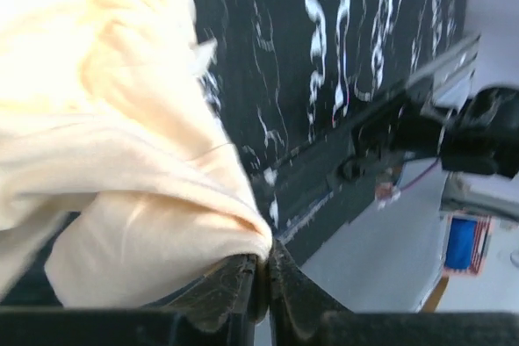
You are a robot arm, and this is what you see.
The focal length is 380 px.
Is the cloth at (61, 122) within 3 centimetres of the gripper's line of approach? Reply YES or NO.
Answer:
NO
Along the line the hand is pointing, how far ahead of the fingertips does the cloth at (61, 122) lie? Roughly is fine.
Answer:
3 centimetres
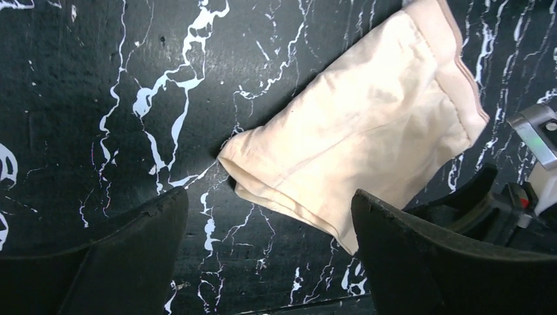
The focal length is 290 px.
Is the cloth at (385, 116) within 5 centimetres of the gripper's line of approach? Reply YES or NO.
Answer:
NO
Along the line the hand is pointing, how far ahead of the fingertips does the cloth lie? Roughly is fine.
Answer:
12 centimetres
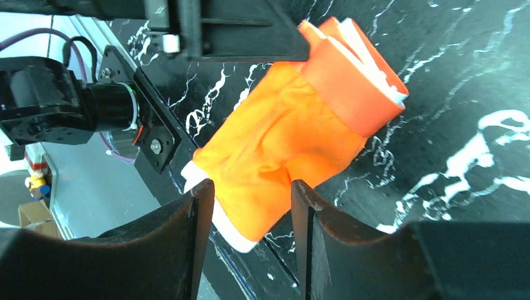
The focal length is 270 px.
Along the line the hand is pointing, how far ahead of the fingertips does the bright orange cloth garment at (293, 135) lie? Roughly is fine.
Answer:
6 centimetres
